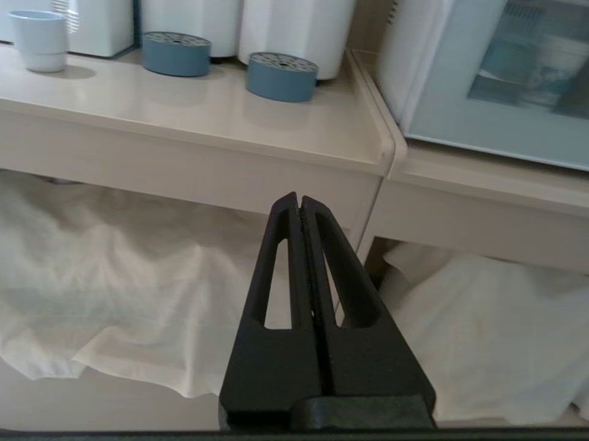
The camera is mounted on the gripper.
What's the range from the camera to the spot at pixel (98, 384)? It's roughly 80.0 centimetres from the lens.
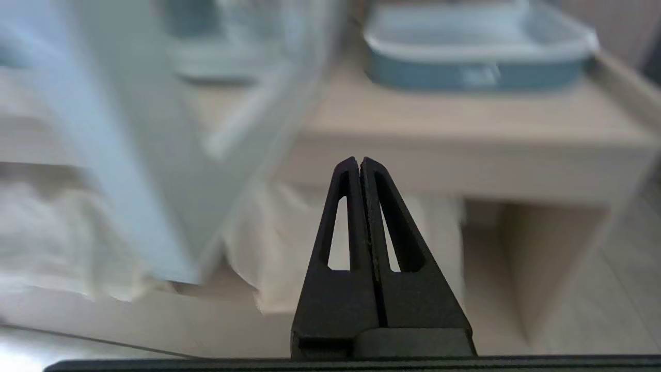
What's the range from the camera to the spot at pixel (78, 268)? It's roughly 89.8 centimetres from the lens.
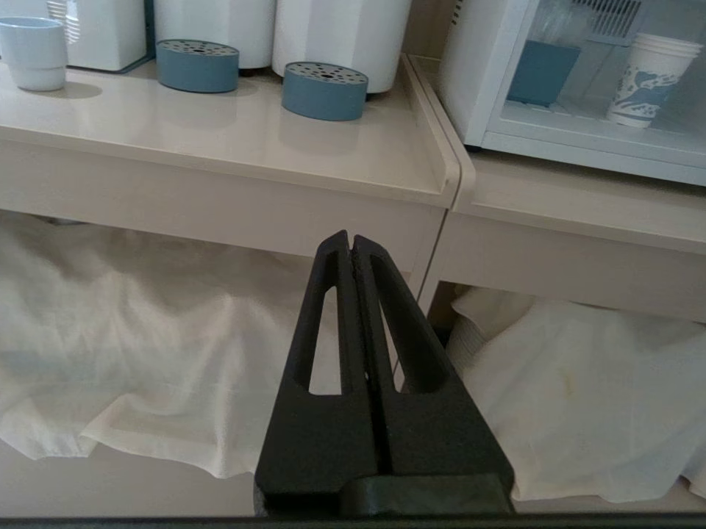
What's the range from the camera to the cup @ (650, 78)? It's roughly 61.6 centimetres from the lens.
